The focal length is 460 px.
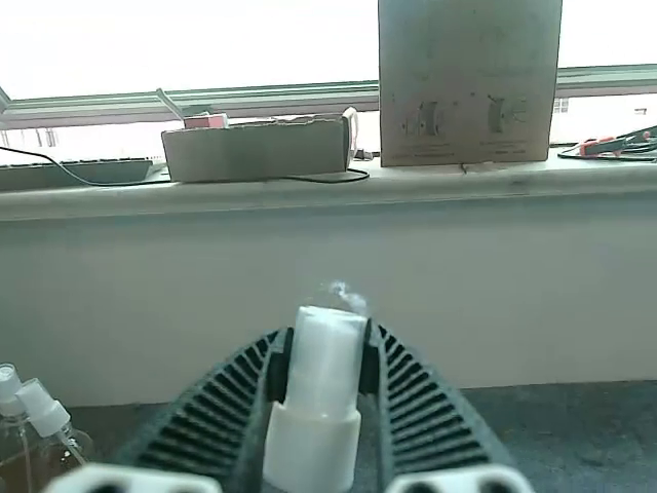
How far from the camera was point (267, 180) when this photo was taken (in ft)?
1.48

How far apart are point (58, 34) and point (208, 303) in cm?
65.6

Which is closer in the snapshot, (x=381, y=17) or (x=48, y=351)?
(x=381, y=17)

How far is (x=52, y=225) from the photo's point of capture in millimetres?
498

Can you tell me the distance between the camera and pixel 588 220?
490 millimetres

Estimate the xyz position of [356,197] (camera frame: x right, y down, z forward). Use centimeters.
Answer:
(1.7, -5.0, 46.8)

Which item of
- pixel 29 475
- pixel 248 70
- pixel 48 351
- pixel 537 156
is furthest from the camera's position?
pixel 248 70

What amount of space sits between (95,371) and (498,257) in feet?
1.60

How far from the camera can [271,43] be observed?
32.53 inches

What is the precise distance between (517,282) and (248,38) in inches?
24.64

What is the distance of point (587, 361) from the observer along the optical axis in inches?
21.47

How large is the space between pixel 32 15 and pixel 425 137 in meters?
0.78

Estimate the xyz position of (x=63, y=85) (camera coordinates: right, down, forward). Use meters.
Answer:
(-0.536, -0.312, 0.896)

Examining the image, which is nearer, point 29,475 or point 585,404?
point 29,475

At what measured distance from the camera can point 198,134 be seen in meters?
0.44

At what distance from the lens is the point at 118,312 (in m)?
0.53

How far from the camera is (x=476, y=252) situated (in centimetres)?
50.3

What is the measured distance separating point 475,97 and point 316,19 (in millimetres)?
444

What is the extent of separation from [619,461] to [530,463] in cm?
8.2

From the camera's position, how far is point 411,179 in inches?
18.01

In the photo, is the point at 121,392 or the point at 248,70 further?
the point at 248,70

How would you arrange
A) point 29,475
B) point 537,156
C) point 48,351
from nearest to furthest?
1. point 29,475
2. point 537,156
3. point 48,351

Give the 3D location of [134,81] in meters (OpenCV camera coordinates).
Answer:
(-0.384, -0.310, 0.869)
